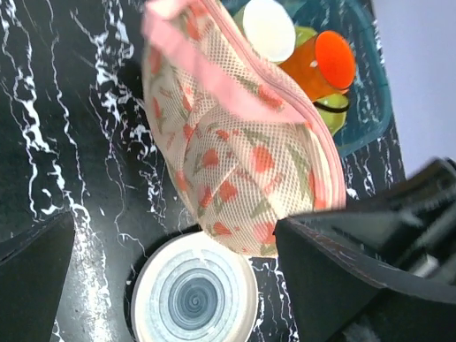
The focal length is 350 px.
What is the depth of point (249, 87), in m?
0.276
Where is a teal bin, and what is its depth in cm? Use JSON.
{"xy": [325, 9], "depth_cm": 57.6}
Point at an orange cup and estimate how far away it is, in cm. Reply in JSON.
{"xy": [322, 64], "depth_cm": 47.4}
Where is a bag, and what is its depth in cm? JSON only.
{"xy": [245, 143], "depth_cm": 27.9}
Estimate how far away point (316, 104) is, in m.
0.553
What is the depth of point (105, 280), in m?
0.422
